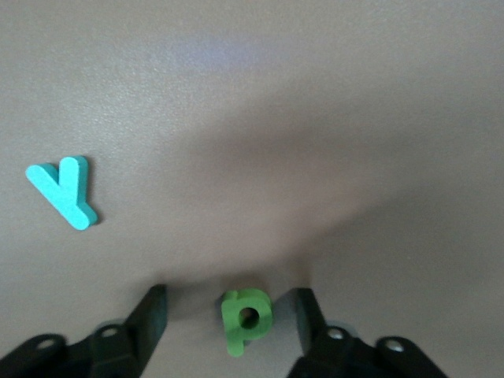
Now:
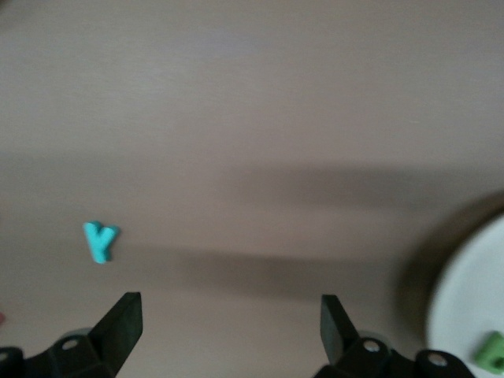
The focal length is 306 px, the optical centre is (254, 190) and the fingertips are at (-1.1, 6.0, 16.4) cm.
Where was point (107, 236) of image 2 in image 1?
[73, 174]
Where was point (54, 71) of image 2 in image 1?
out of view
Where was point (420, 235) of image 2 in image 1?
out of view
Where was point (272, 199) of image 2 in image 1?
out of view
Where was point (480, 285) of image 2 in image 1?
out of view
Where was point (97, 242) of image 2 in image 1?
[62, 195]
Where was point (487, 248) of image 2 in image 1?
out of view
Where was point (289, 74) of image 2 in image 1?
out of view
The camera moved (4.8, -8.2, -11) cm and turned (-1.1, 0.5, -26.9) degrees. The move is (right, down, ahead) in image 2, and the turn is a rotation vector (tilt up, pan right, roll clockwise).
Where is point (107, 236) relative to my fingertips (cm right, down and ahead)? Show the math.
In image 1: (73, 174)
Lens distortion: small
Without the rotation = (73, 174) rotated by (1.1, -0.5, 26.9) degrees = (97, 87)
Parallax in y = 87 - 236 = -149 px
Pixels from centre = 87 - 190 = -103 px
Depth = (focal length * move down - pixels from centre * move ahead) / parallax = (306 * (-8.2) - (-103) * (-11)) / (-149) = (-2509.2 - 1133) / (-149) = -3642.2 / (-149) = 24.4 cm
Right of the camera = (x - centre x) * depth / focal length = (107 - 254) * 24.4 / 306 = -11.7 cm
Down from the camera = (y - centre y) * depth / focal length = (236 - 190) * 24.4 / 306 = 3.7 cm
Offset = (right, down, depth) - fingertips = (-11.7, 3.7, 24.4) - (-1.1, 6.0, 16.4) = (-10.6, -2.3, 8.0) cm
Is that point where the fingertips would close? no
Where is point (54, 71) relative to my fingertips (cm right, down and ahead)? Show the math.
In image 1: out of view, so can't triangulate
Depth ~ 22.6 cm
Right of the camera ~ -14.9 cm
Down from the camera ~ -8.9 cm
Offset = (right, down, depth) - fingertips = (-14.9, -8.9, 22.6) - (-1.1, 6.0, 16.4) = (-13.8, -14.9, 6.2) cm
Is that point where the fingertips would close? no
